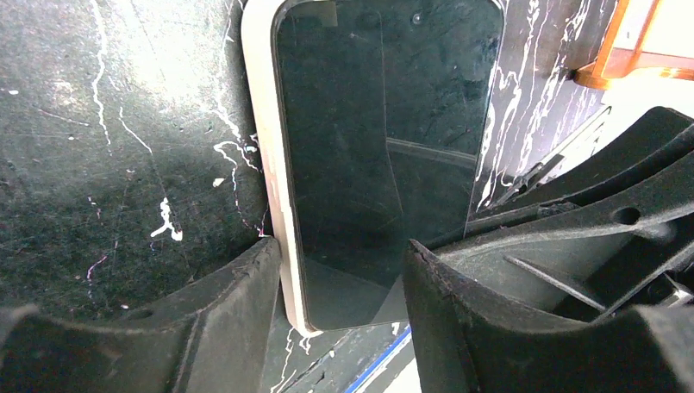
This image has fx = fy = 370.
**If you measured straight from the worktop at (98, 164) to the point at (64, 274) with a ruler, what would you get?**
1.2 inches.

**So how far away from us is the worktop at (98, 164) in this picture?**
3.6 inches.

**How far away does the point at (572, 18) sit from the point where this was shot?**
12.0 inches.

**Find the distance between the point at (572, 18) and the point at (313, 46).**
11.7 inches.

**Where along the depth axis is the point at (322, 246), counting from the camera?**
5.8 inches.

**How much more depth does the point at (642, 109) have than the point at (313, 46)?**
17.3 inches.

**For this image, determine the depth of the point at (227, 306).**
3.4 inches.

